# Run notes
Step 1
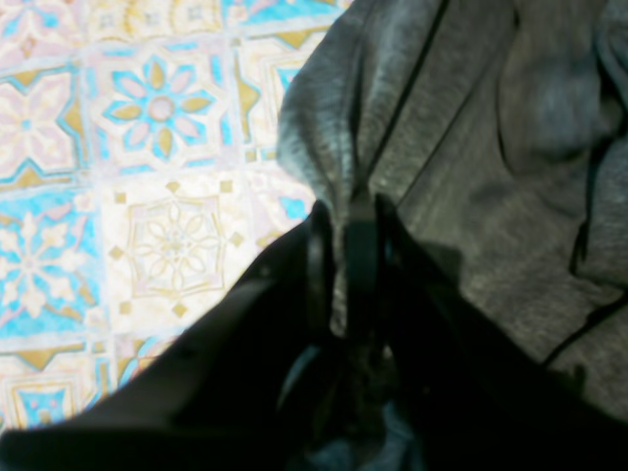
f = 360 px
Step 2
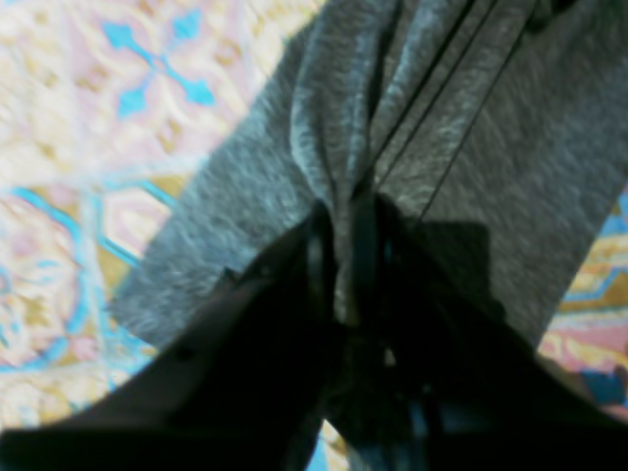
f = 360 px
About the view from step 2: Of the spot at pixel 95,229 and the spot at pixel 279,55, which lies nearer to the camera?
Closer: the spot at pixel 279,55

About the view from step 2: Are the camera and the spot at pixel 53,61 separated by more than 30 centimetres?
no

